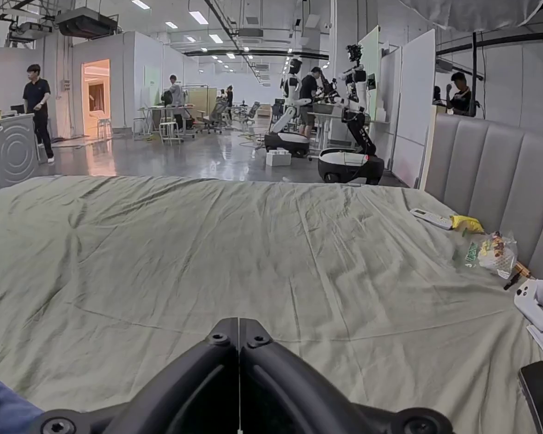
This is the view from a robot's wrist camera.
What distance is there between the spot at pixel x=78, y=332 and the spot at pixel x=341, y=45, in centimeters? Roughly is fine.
The distance is about 635 cm.
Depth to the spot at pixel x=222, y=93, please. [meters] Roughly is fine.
Close to 6.38 m.
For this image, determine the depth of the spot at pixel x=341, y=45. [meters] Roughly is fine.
Approximately 4.90 m.
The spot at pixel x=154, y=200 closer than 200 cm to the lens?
Yes
